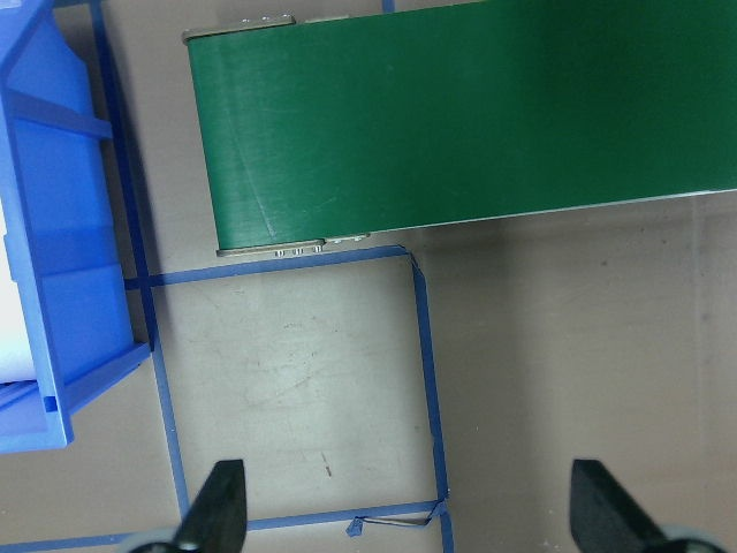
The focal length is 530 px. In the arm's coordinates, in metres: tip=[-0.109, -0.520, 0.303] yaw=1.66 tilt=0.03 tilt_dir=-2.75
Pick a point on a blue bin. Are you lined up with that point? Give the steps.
Blue bin: pixel (75, 348)
Where the gripper would land: (391, 313)
Error right in the picture: about -0.227 m
Error up in the picture: about -0.005 m
Picture right, in the arm's axes = (cos(yaw), sin(yaw)) = (cos(1.66), sin(1.66)) = (-0.089, 0.996)
Picture up, in the arm's axes = (-sin(yaw), cos(yaw)) = (-0.996, -0.089)
Move = error right * picture right + error up * picture up = -0.227 * (-0.089, 0.996) + (-0.005) * (-0.996, -0.089) = (0.025, -0.226) m
Goal = tip + move = (-0.109, -0.520) + (0.025, -0.226) = (-0.084, -0.746) m
Distance to move = sqrt(0.025^2 + (-0.226)^2) = 0.227 m
Lined up (within 0.02 m)? 0.227 >= 0.02, so no
